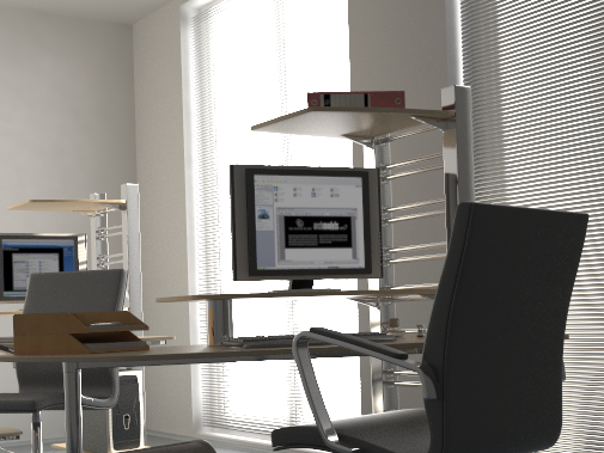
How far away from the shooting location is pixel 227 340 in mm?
3015

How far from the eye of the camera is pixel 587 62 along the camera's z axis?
167 inches

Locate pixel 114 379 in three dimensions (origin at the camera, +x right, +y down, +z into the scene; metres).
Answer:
(-0.79, 0.65, 4.57)

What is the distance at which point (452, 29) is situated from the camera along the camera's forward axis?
4.94 meters

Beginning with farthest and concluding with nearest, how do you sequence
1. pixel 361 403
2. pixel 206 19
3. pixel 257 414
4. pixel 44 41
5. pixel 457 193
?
pixel 44 41 > pixel 206 19 > pixel 257 414 > pixel 361 403 > pixel 457 193

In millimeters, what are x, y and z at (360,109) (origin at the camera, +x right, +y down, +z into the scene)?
(189, -372, 3407)

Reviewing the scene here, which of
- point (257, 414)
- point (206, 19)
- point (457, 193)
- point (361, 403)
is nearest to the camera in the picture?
point (457, 193)

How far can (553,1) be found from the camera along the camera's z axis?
4421 millimetres

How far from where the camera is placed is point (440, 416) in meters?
2.26

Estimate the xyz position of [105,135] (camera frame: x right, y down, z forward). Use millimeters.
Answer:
(-1397, -646, 7867)

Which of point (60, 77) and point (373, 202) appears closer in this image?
point (373, 202)

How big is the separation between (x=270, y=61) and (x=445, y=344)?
4.43m

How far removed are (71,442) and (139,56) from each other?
5.38 meters

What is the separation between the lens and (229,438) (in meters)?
6.77

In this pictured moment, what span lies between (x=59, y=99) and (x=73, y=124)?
0.19 m

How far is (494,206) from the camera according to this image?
2.27 metres

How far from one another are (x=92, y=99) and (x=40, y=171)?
2.17 feet

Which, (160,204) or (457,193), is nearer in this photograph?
(457,193)

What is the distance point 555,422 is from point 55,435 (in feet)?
18.1

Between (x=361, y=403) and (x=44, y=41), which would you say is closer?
(x=361, y=403)

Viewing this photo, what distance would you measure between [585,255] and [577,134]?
50 centimetres

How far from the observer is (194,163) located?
732 cm

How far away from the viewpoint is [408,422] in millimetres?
2636
